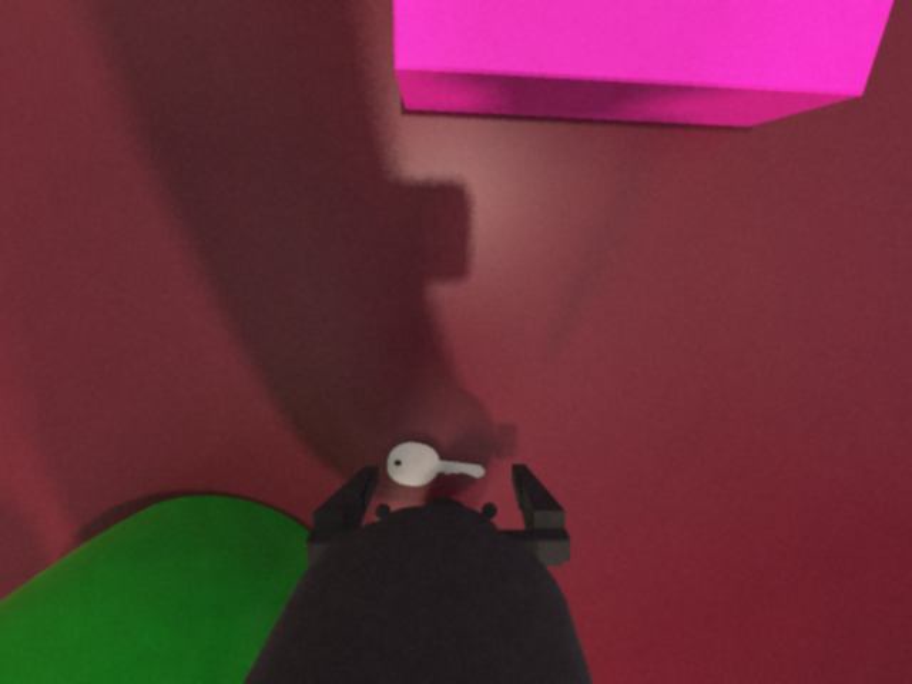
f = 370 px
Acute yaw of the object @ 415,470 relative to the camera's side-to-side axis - 11 degrees
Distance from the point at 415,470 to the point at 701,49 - 19.9 cm
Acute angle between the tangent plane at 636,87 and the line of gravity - 2 degrees
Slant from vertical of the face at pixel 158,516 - 15 degrees
